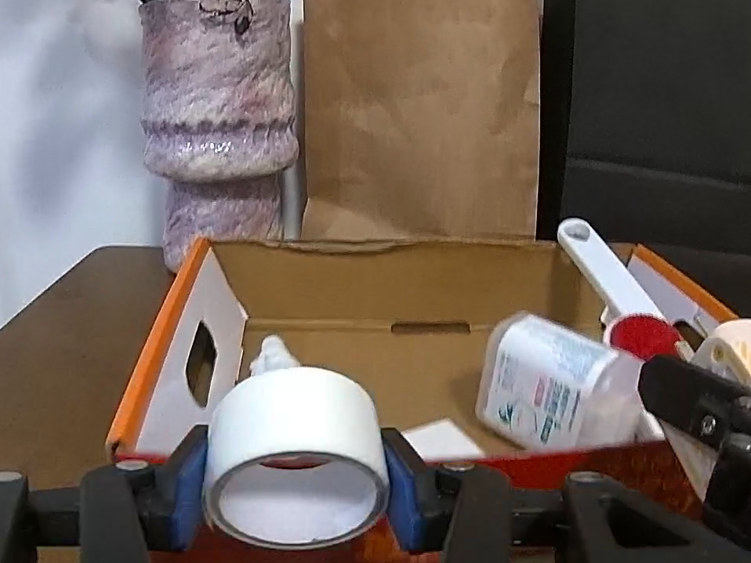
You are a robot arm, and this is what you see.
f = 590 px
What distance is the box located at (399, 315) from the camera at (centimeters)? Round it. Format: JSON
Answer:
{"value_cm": 42}
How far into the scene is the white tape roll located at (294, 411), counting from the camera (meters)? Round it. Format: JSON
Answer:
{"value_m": 0.12}
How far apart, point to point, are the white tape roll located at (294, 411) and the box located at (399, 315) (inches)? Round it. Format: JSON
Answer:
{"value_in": 12}
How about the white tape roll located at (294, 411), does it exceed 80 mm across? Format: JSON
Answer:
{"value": false}
